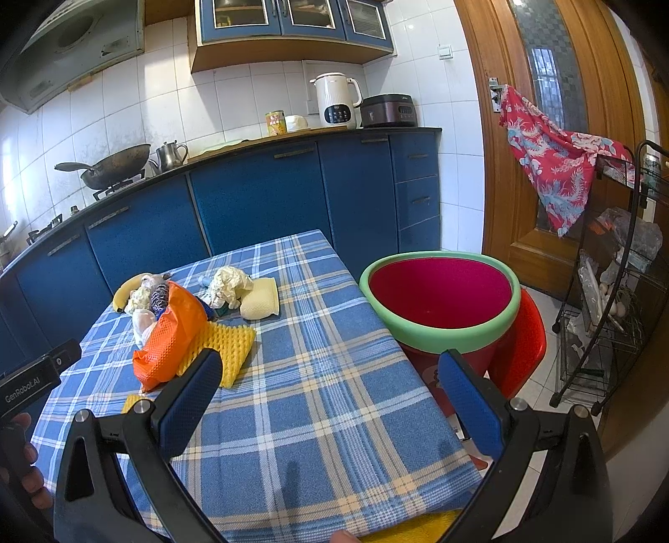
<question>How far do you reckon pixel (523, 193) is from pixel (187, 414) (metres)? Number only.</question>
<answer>1.346</answer>
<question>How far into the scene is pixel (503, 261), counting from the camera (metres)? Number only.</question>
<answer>1.163</answer>
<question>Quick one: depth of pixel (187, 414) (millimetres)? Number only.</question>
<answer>71</answer>
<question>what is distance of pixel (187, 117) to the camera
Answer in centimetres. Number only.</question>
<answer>92.6</answer>
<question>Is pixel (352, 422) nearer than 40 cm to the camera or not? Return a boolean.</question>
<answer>true</answer>
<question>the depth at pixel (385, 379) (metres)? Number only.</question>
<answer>0.210</answer>
